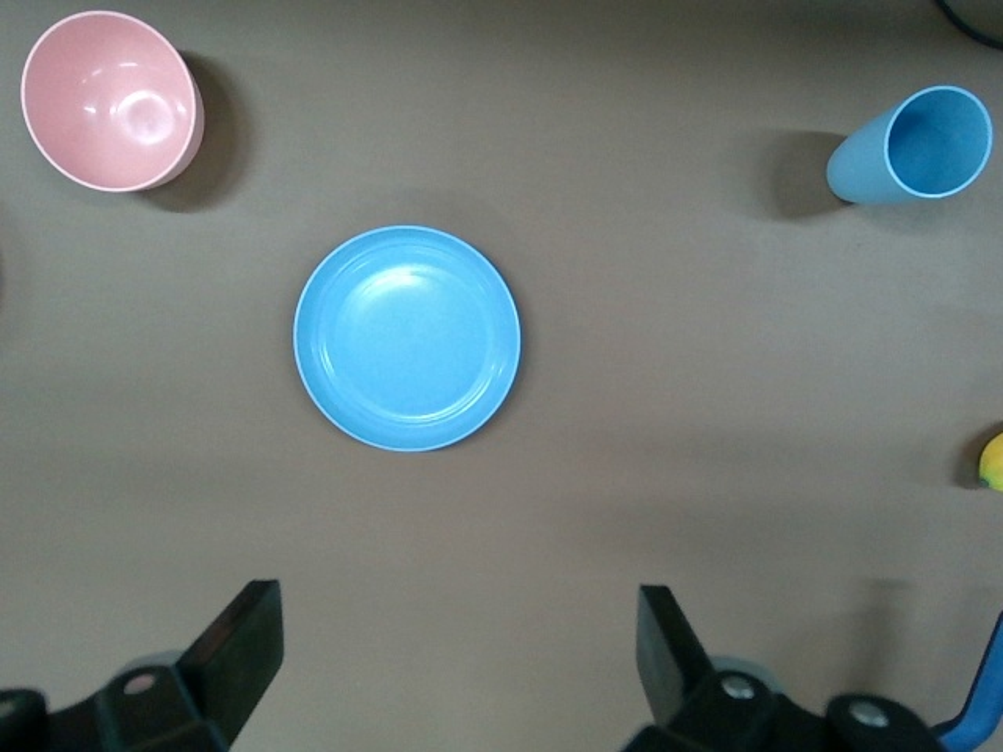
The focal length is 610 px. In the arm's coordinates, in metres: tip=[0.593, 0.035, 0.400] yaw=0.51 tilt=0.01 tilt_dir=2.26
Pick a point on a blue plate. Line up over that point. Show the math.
Blue plate: pixel (405, 329)
Where the gripper would land: (489, 398)
Gap right in the picture: about -0.075 m
Gap up in the picture: about 0.062 m
Picture right, in the arm's axes = (cos(yaw), sin(yaw)) = (cos(0.51), sin(0.51)) = (0.873, 0.488)
Picture up, in the arm's axes = (-sin(yaw), cos(yaw)) = (-0.488, 0.873)
Move = gap right * picture right + gap up * picture up = -0.075 * (0.873, 0.488) + 0.062 * (-0.488, 0.873) = (-0.096, 0.018) m
Goal = tip + move = (0.593, 0.035) + (-0.096, 0.018) = (0.497, 0.053) m
Distance to move = sqrt((-0.096)^2 + 0.018^2) = 0.098 m
Lined up before the move (within 0.02 m)? 0.098 >= 0.02, so no
